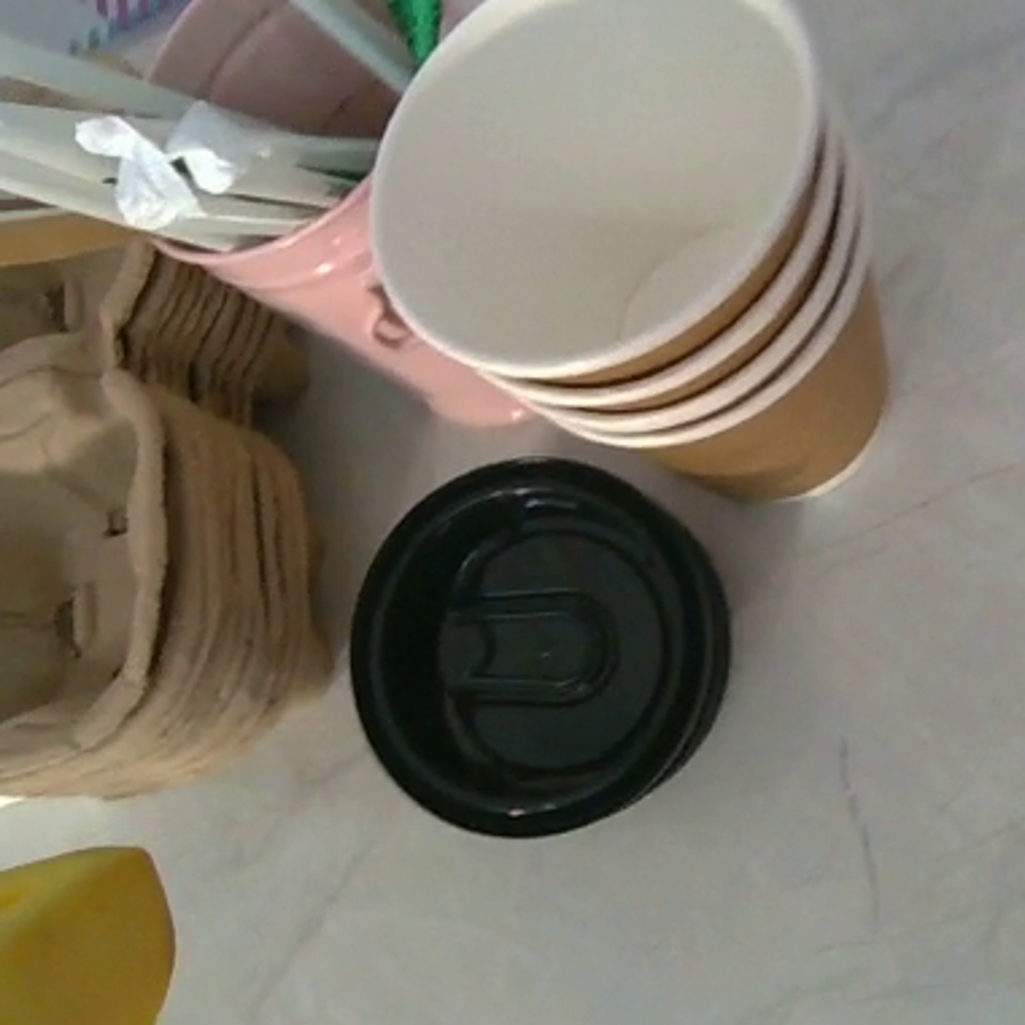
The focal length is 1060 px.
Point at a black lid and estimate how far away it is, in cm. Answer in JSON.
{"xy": [538, 637], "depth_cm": 27.0}
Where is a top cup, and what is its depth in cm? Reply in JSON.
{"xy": [597, 157], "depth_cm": 23.5}
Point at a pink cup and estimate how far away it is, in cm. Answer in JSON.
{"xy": [244, 52], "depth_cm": 28.5}
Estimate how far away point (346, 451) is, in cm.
36.2
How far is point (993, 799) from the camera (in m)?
0.257
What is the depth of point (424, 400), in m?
0.353
